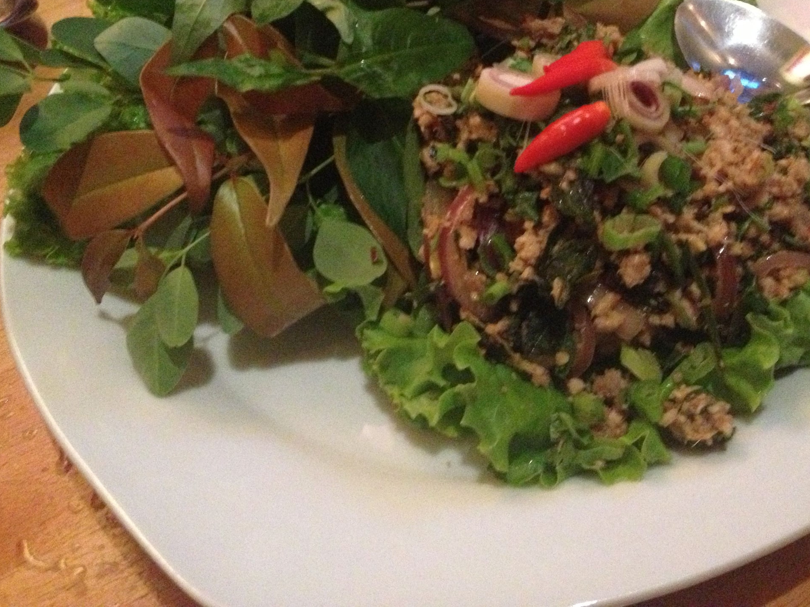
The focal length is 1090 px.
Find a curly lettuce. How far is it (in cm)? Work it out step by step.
Position in the image: (497, 406)
Opposite edges: (358, 336), (640, 475)
Span in the image = √((640 - 358)² + (475 - 336)²) = 314 px
Real span ≈ 8.7 cm
Distance from the camera = focal length · real span / span in the image = 1090 · 8.7 / 314 = 30.2 cm
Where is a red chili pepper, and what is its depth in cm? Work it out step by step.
Position in the image: (570, 70)
Opposite edges: (512, 95), (607, 52)
Span in the image = √((607 - 512)² + (95 - 52)²) = 104 px
Real span ≈ 2.9 cm
Distance from the camera = focal length · real span / span in the image = 1090 · 2.9 / 104 = 30.4 cm
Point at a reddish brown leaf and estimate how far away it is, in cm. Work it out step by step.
Position in the image: (181, 120)
Opposite edges: (163, 44), (202, 210)
Span in the image = √((202 - 163)² + (210 - 44)²) = 171 px
Real span ≈ 4.9 cm
Distance from the camera = focal length · real span / span in the image = 1090 · 4.9 / 171 = 31.2 cm
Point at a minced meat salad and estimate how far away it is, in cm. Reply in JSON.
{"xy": [645, 246], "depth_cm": 30.9}
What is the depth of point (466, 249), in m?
0.32
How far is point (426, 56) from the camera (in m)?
0.31
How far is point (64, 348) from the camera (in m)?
0.31
